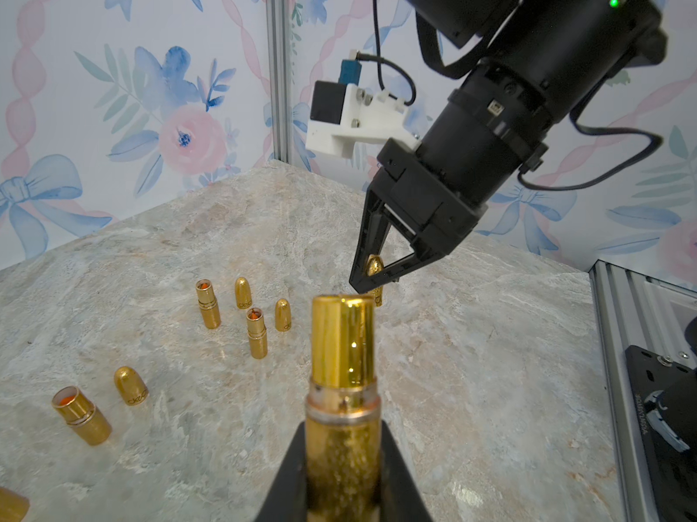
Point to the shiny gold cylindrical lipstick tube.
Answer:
(342, 357)

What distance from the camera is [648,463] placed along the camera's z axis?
0.277 m

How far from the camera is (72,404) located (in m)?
0.213

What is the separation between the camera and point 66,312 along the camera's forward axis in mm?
339

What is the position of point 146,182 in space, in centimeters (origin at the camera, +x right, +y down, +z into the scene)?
(-36.1, -13.2, 51.9)

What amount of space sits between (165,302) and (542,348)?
48.2 cm

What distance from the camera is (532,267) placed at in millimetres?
503

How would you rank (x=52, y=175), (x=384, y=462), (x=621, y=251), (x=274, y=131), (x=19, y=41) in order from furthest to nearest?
(x=274, y=131), (x=621, y=251), (x=52, y=175), (x=19, y=41), (x=384, y=462)

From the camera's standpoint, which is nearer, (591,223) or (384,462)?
(384,462)

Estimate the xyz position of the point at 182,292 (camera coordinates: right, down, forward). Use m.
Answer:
(-0.220, 0.039, 0.384)

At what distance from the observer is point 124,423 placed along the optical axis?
0.849 feet

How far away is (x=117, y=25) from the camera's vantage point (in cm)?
41.3

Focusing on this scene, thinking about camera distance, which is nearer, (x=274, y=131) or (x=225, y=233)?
(x=225, y=233)

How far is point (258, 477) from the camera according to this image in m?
0.239

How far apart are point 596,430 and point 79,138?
730 mm

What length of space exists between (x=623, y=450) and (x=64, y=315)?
0.613m

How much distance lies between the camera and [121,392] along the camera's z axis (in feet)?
0.851

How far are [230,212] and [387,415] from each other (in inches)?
16.60
